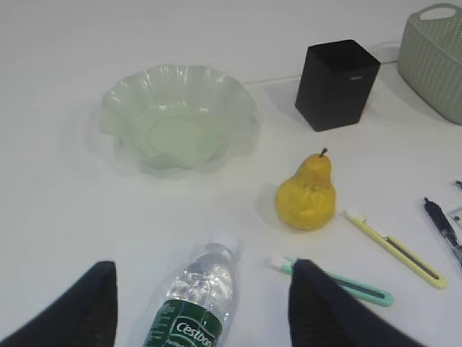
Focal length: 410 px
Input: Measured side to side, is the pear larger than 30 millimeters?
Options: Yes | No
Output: Yes
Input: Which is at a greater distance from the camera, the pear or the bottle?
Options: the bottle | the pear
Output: the pear
